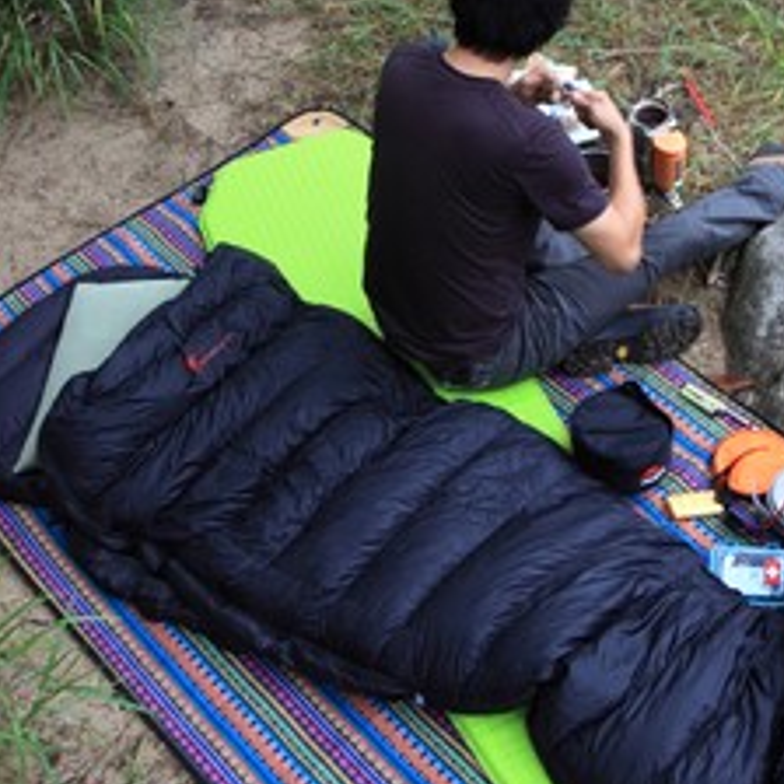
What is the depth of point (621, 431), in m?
3.42
